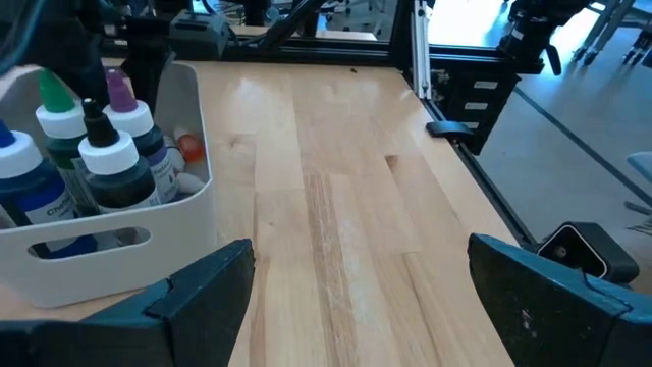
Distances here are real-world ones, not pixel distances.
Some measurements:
point 441,284 → point 372,72 length: 391mm
point 345,243 → point 254,56 length: 382mm
point 623,312 → point 410,258 length: 215mm
range to point 441,284: 255mm
proximity winner point 372,72 vs point 345,243: point 345,243
point 410,258 vs point 623,312 nearer camera: point 623,312
